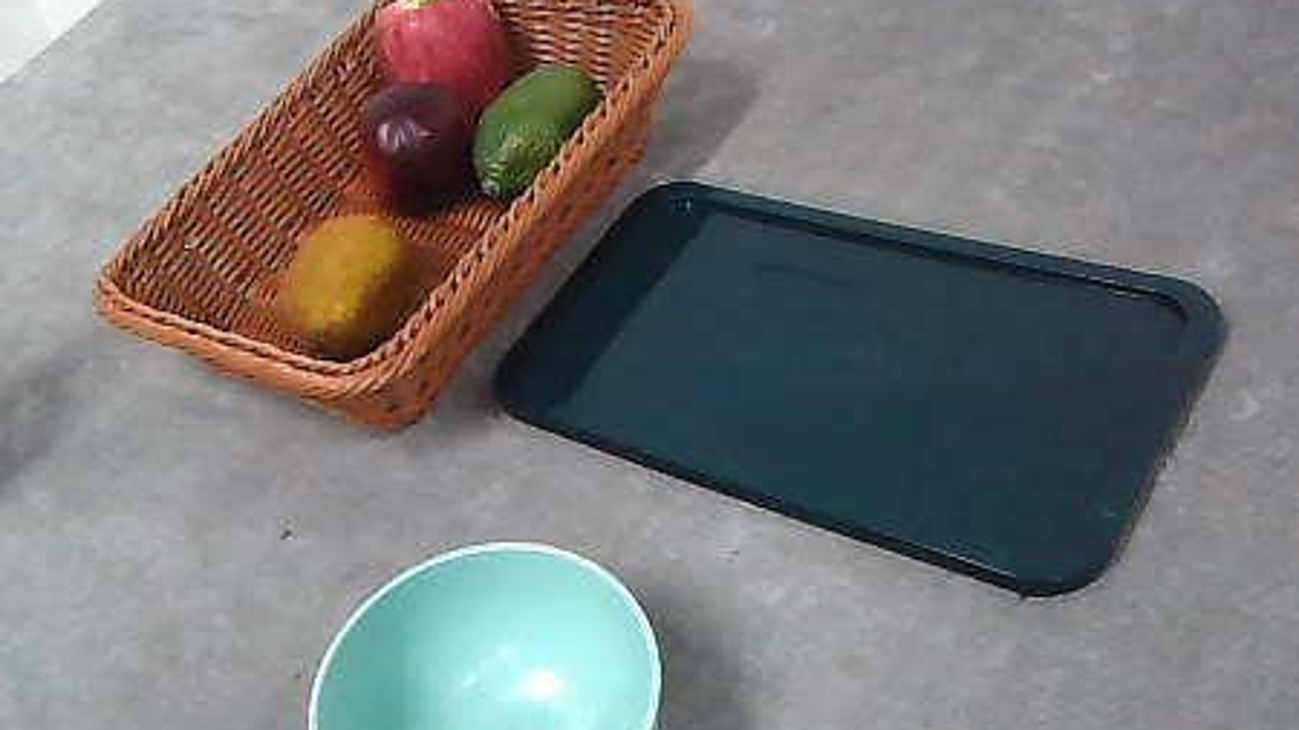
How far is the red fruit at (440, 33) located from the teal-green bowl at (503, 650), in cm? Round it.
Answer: 34 cm
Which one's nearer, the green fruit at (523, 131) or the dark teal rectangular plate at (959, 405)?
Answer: the dark teal rectangular plate
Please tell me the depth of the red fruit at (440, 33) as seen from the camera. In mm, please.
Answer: 660 mm
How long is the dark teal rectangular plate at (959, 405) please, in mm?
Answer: 266 mm
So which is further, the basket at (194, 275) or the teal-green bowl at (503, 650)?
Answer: the basket
